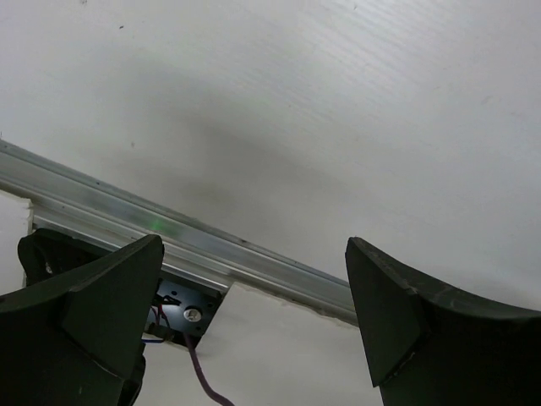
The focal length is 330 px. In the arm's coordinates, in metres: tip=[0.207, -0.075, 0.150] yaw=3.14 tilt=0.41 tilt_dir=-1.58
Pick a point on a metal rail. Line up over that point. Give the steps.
Metal rail: at (254, 255)
Where the gripper would land: (258, 147)
Offset right in the picture ≈ -0.005 m
Offset up in the picture ≈ -0.111 m
Picture right, in the arm's axes = (cos(yaw), sin(yaw)) = (cos(3.14), sin(3.14)) = (-1.000, 0.002)
Picture up, in the arm's axes = (-sin(yaw), cos(yaw)) = (-0.002, -1.000)
Move = offset right × picture right + offset up × picture up = -0.005 × (-1.000, 0.002) + (-0.111) × (-0.002, -1.000) = (0.005, 0.111) m
New position = tip + move = (0.207, -0.075) + (0.005, 0.111) = (0.212, 0.036) m
Distance to move = √(0.005² + 0.111²) = 0.111 m
Lined up before the move (within 0.02 m)? 0.111 ≥ 0.02, so no
